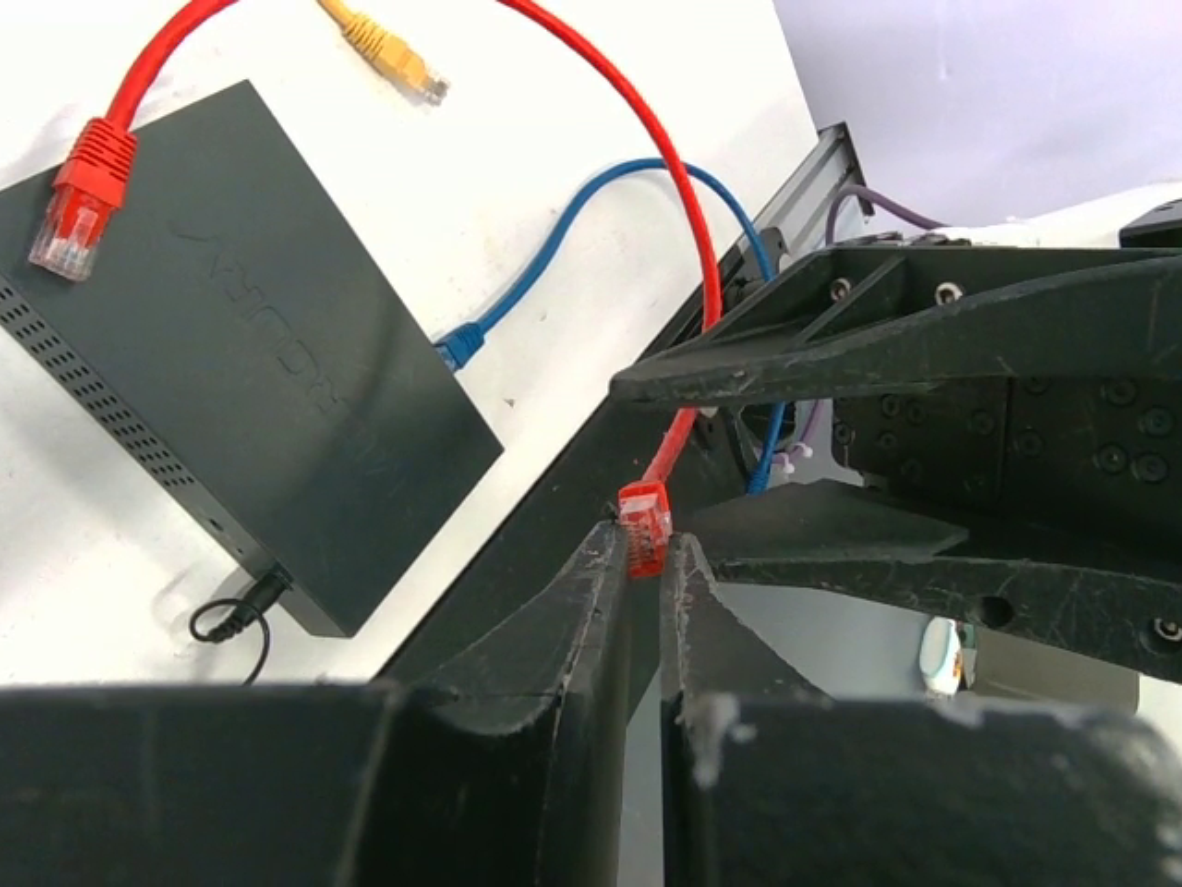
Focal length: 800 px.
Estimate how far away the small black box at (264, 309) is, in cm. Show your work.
Real span ~ 10.2 cm
Endpoints: (125, 447), (349, 227)
Span in the image = sqrt((349 - 125)**2 + (447 - 227)**2) = 314 px
Depth = focal length * real span / span in the image = 800 * 10.2 / 314 = 26.0 cm
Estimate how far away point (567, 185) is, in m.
0.420
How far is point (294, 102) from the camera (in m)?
0.294
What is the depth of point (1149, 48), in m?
0.609
